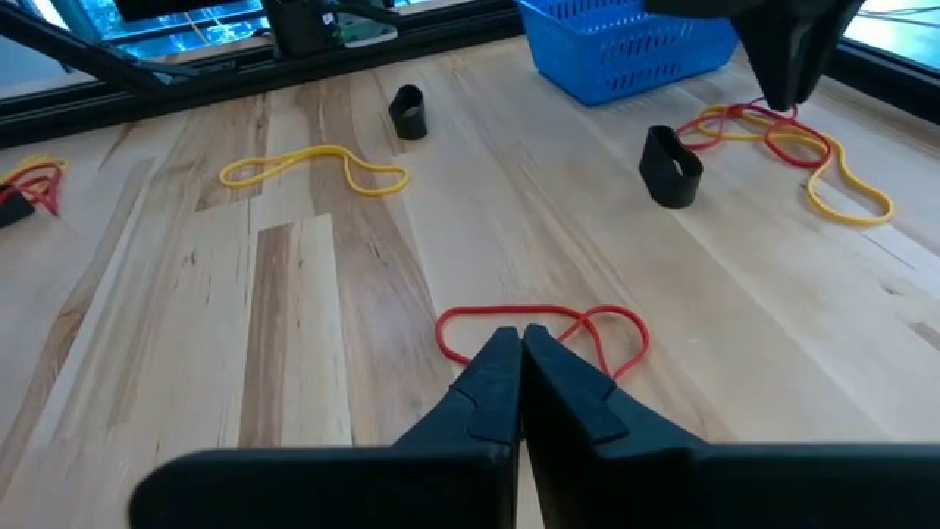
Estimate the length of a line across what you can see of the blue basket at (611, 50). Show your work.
Actual size ~ 15.0 cm
Edge pixels: (532, 52), (732, 52)
Apparent size = 732 - 532 = 200 px
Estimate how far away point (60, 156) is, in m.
0.391
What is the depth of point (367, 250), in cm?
26.0
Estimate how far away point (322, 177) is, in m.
0.321
